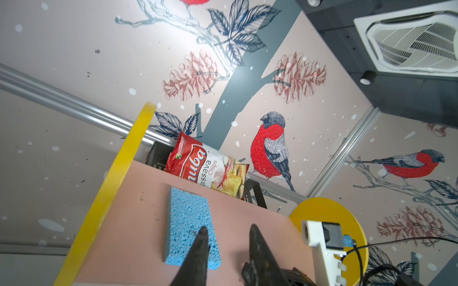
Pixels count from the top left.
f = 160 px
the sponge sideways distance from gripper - 6.0 centimeters to the left
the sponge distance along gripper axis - 11.5 centimeters
